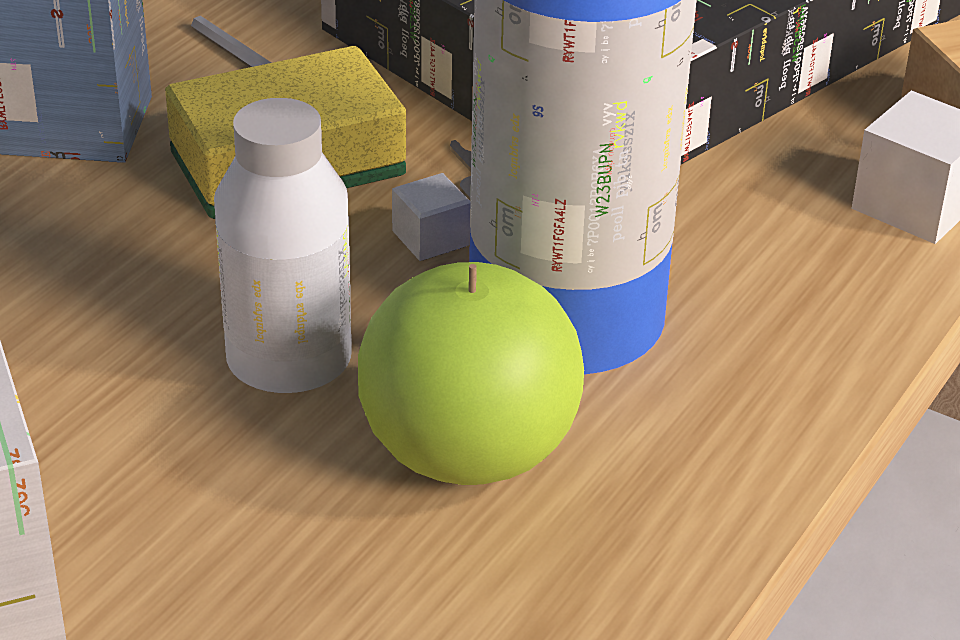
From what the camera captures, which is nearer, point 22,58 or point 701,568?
point 701,568

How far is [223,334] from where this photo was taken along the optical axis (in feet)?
2.505

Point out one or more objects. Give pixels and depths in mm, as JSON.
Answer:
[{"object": "bottle", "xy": [283, 251], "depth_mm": 698}]

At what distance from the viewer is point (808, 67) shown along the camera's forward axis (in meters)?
0.891

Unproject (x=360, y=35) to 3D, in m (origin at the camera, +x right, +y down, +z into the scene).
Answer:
(-0.055, -0.130, 0.919)

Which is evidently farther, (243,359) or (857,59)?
(857,59)

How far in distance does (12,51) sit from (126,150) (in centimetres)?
6.3

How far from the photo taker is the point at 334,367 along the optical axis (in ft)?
2.431

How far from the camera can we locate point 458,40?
864 mm

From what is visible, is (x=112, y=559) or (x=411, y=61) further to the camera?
(x=411, y=61)

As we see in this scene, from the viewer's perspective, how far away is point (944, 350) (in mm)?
770

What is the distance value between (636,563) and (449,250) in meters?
0.183

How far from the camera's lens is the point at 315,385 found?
0.739m

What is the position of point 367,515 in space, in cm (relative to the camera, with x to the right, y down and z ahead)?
(-3.8, 6.7, 68.8)

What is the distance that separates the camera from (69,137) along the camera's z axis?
2.775 feet

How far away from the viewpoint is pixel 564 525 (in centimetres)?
68.6

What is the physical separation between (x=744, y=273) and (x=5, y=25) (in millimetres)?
314

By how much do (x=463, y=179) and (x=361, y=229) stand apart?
2.08 inches
